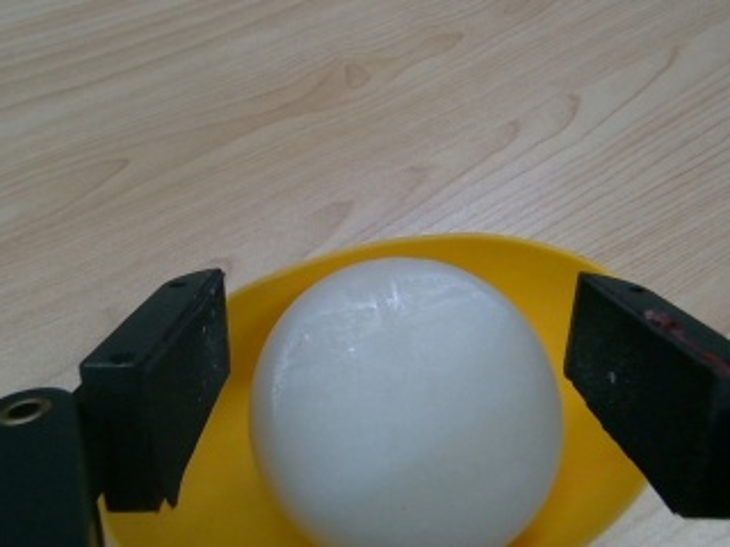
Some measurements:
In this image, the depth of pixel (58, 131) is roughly 202 millimeters.
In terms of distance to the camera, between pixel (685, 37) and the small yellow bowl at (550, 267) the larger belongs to pixel (685, 37).
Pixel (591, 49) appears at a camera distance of 238 millimeters.
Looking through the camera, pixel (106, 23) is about 231 millimeters away.
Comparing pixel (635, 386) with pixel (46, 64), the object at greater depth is pixel (46, 64).
